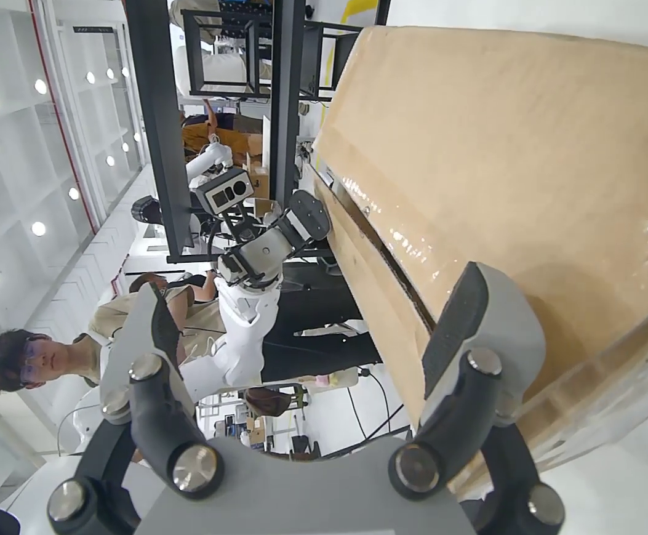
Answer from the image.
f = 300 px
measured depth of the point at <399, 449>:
6 centimeters
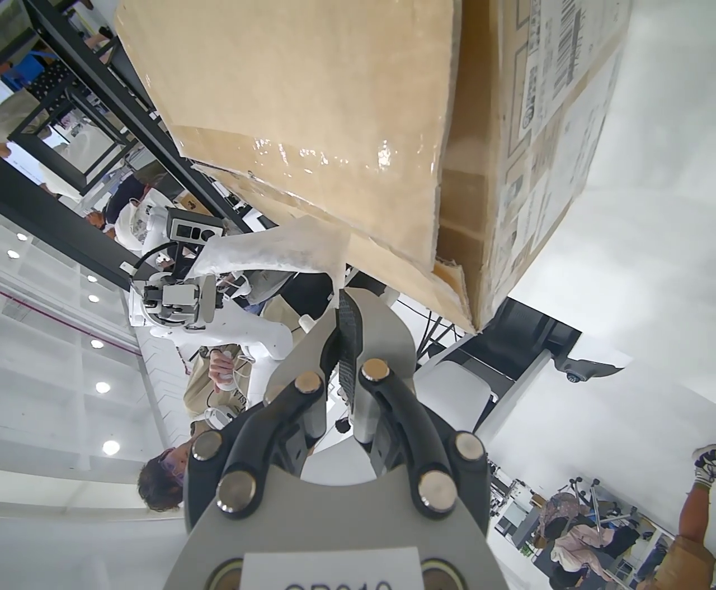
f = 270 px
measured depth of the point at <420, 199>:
9 centimeters
